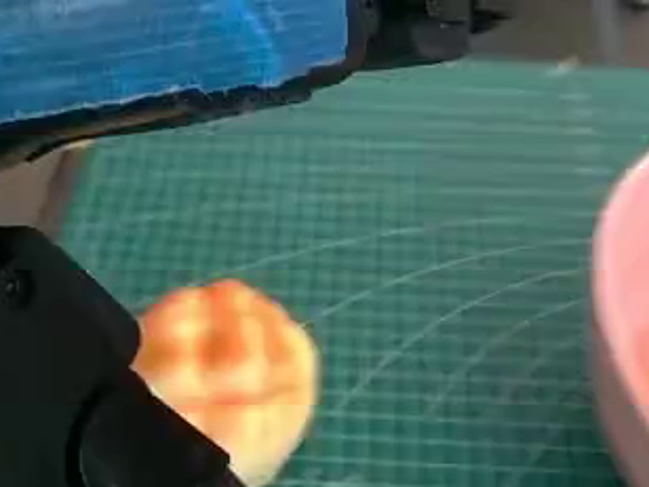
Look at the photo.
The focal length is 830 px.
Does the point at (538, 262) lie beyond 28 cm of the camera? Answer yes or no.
yes

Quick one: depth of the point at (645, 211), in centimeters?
approximately 30.0 cm

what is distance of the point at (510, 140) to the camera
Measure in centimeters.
approximately 42.8 cm

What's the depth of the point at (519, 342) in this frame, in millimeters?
approximately 352 mm

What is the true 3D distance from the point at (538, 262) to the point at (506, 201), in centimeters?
approximately 3.8 cm

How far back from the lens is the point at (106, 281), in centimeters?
approximately 36.6 cm

